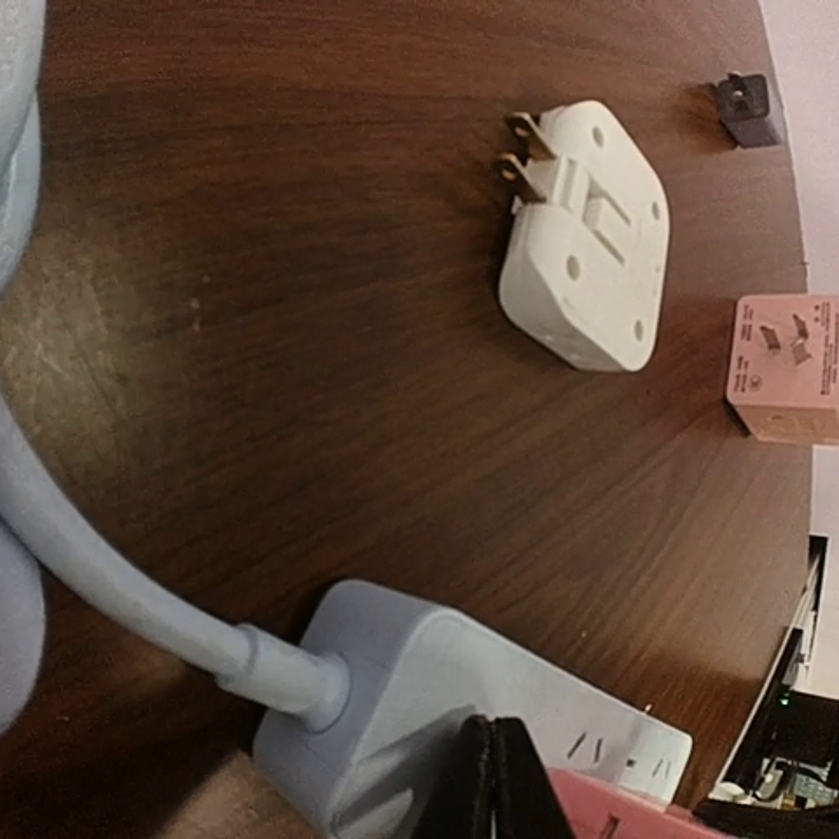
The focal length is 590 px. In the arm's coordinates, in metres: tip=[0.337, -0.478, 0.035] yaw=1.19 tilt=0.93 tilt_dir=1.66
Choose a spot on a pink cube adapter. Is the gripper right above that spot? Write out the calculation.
Pink cube adapter: at (790, 367)
Spot straight below the gripper: (376, 686)
Error right in the image: about 0.212 m
Error up in the image: about 0.077 m
Image right, in the arm's axes = (cos(yaw), sin(yaw)) = (cos(1.19), sin(1.19)) = (0.372, 0.928)
Image up, in the arm's axes = (-sin(yaw), cos(yaw)) = (-0.928, 0.372)
Move = error right * image right + error up * image up = 0.212 * (0.372, 0.928) + 0.077 * (-0.928, 0.372) = (0.007, 0.225) m
Goal = tip + move = (0.337, -0.478) + (0.007, 0.225) = (0.344, -0.253) m
Distance to move = sqrt(0.007^2 + 0.225^2) = 0.225 m
Lined up (within 0.02 m)? 0.225 >= 0.02, so no
